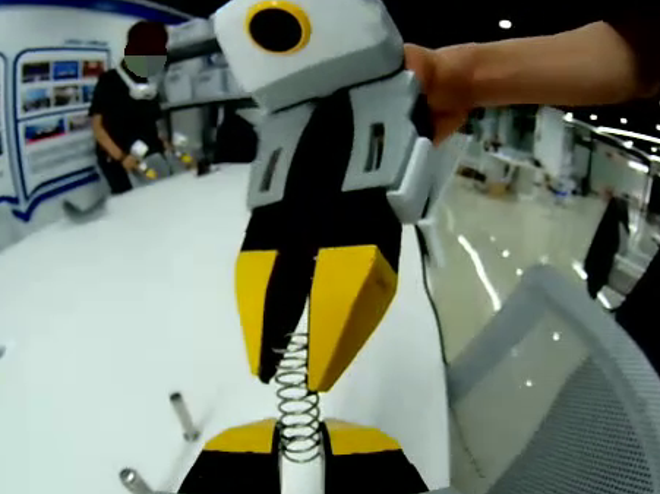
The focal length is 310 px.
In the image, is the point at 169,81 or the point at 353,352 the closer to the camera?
the point at 353,352

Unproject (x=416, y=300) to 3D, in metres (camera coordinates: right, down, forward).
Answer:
(0.133, 0.079, 0.457)

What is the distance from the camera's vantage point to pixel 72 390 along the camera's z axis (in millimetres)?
230

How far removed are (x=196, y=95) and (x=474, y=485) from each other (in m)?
2.858

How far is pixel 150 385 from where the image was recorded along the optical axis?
0.876 feet

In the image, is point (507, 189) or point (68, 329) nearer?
point (68, 329)

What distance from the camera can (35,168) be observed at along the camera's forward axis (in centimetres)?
136.5

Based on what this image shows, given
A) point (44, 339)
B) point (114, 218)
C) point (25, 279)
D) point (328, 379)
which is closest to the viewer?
point (328, 379)

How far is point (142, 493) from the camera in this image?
132mm

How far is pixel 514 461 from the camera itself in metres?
0.193

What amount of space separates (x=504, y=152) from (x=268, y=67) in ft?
21.284

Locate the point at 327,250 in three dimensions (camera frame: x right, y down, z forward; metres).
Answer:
(-0.001, 0.001, 0.101)

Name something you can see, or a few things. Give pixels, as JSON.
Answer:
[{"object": "person", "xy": [133, 122]}, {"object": "mesh chair", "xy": [580, 428]}, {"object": "spring", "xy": [297, 401]}]

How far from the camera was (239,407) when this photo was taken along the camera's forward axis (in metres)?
0.261

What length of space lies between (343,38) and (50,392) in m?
0.422

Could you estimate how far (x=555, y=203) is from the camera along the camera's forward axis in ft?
16.094

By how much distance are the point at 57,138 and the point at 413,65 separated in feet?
8.267

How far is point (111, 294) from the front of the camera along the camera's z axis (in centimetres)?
42.0
